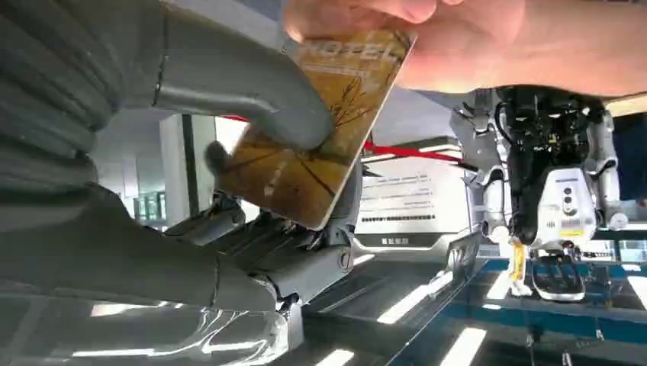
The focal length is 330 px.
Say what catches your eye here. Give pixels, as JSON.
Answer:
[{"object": "gold plastic hotel card", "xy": [347, 139]}]

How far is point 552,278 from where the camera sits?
1680 mm

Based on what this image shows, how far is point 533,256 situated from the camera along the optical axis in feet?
5.718
